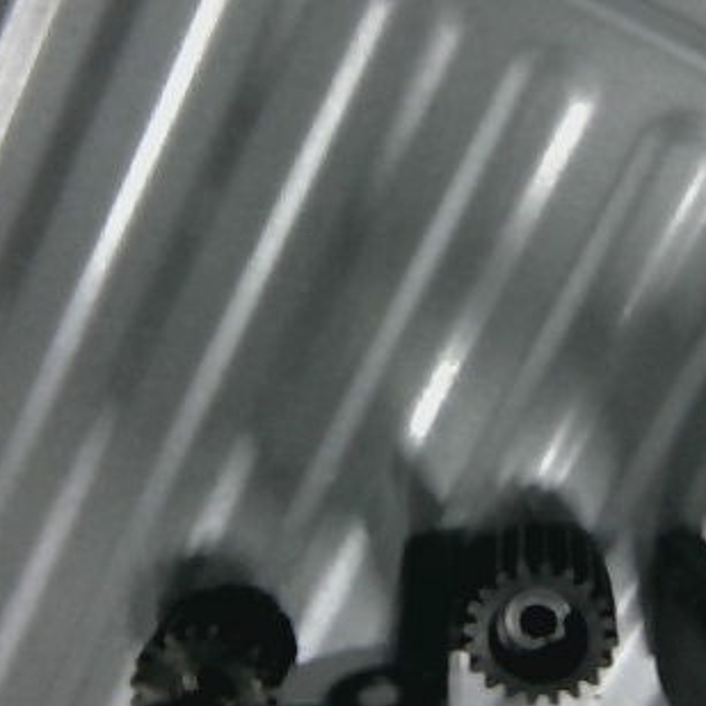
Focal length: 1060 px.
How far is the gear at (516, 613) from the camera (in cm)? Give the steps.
Physical size: about 2.1 cm
Edge pixels: (464, 613), (613, 613)
Apparent size = 613 - 464 = 149 px
Distance from the camera = focal length * physical size / apparent size = 1060 * 2.1 / 149 = 14.9 cm
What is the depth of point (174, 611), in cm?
15.7
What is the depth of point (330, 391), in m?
0.15
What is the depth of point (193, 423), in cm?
15.5
